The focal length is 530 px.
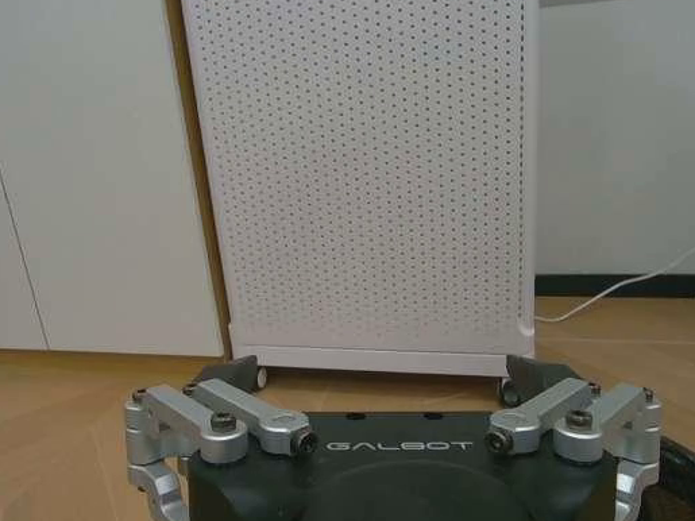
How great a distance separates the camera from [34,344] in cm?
112.0

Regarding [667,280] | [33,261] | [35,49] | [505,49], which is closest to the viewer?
[505,49]

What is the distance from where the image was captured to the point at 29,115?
0.949m

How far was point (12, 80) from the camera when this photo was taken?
93.2cm

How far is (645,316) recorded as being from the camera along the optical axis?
1.201 metres

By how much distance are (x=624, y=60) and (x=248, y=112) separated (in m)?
0.840

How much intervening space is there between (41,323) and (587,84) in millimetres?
1286

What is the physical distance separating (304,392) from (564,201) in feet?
2.501

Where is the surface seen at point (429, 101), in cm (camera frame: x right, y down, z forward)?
(12.5, -24.0, 79.5)

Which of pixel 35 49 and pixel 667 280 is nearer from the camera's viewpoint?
pixel 35 49

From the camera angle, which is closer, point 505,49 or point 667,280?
point 505,49

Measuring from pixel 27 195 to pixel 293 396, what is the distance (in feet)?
2.072

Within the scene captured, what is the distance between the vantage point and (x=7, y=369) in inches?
47.65

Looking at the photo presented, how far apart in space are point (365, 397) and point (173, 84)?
0.646 metres

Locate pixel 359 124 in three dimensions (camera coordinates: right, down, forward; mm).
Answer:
(20, -213, 831)

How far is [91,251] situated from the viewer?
101.6cm

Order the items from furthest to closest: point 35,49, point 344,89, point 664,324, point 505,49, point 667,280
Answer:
point 667,280, point 664,324, point 35,49, point 344,89, point 505,49

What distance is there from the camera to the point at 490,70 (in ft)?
2.498

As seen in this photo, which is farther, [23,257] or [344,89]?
[23,257]

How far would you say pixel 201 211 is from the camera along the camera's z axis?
94.3 cm

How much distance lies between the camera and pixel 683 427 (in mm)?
838

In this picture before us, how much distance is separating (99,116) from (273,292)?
0.431 metres

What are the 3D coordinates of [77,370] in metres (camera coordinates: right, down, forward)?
(-0.589, 0.240, 1.173)
